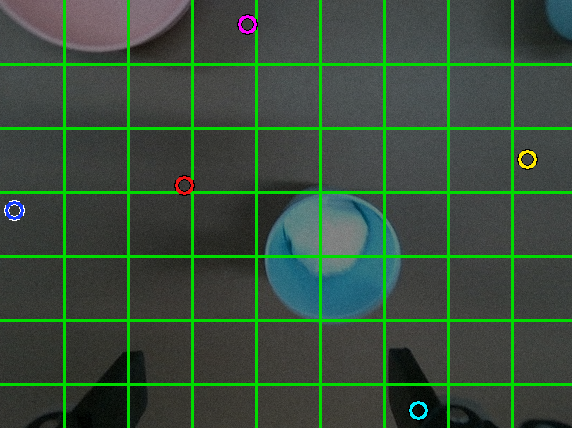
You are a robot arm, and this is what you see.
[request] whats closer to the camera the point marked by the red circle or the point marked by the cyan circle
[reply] The point marked by the cyan circle is in front.
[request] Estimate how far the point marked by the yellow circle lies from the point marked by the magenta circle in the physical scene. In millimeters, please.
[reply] 219 millimeters or so.
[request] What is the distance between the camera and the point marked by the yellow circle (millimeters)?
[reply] I'd estimate 291 millimeters.
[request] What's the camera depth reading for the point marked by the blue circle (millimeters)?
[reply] I'd estimate 310 millimeters.
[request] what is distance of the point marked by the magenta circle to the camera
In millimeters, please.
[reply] Estimated at 273 millimeters.
